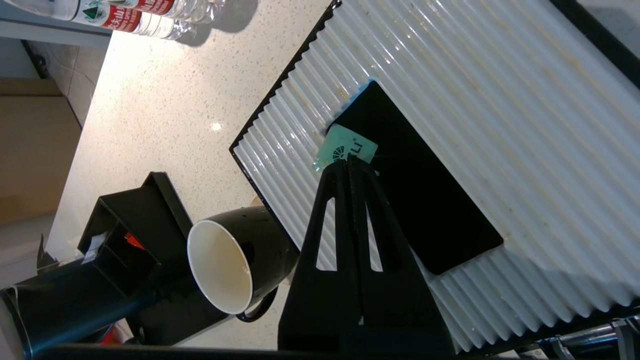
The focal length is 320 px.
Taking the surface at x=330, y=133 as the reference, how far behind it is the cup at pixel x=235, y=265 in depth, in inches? 8.6
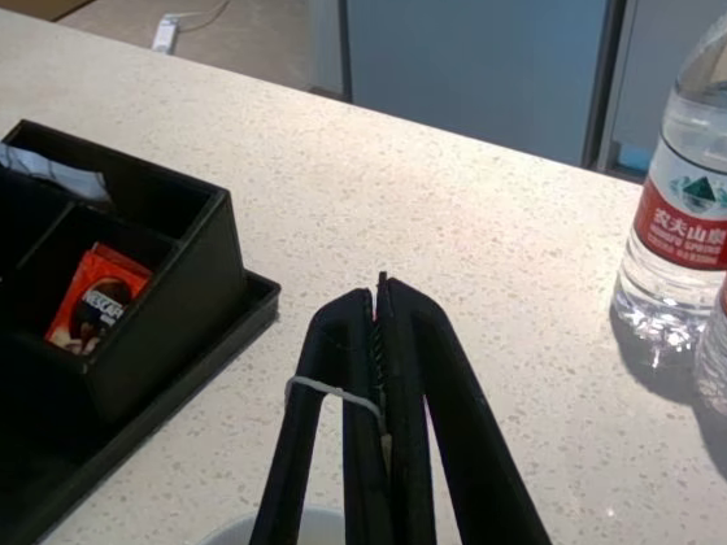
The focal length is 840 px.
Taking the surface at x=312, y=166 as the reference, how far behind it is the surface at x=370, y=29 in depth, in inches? 46.2
